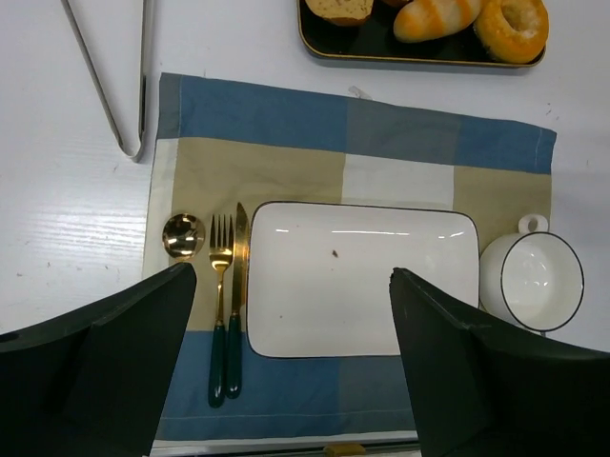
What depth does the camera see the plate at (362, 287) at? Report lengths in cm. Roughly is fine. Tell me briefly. In camera coordinates, the plate at (362, 287) has a depth of 40 centimetres.
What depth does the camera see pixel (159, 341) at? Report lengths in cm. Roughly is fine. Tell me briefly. In camera coordinates, pixel (159, 341) has a depth of 12 centimetres.
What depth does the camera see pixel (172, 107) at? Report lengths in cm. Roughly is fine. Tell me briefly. In camera coordinates, pixel (172, 107) has a depth of 37 centimetres.
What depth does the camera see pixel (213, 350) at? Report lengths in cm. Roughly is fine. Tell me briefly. In camera coordinates, pixel (213, 350) has a depth of 37 centimetres.
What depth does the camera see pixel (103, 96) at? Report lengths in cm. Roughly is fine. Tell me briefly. In camera coordinates, pixel (103, 96) has a depth of 37 centimetres.
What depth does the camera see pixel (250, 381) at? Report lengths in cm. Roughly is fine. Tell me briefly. In camera coordinates, pixel (250, 381) has a depth of 38 centimetres.
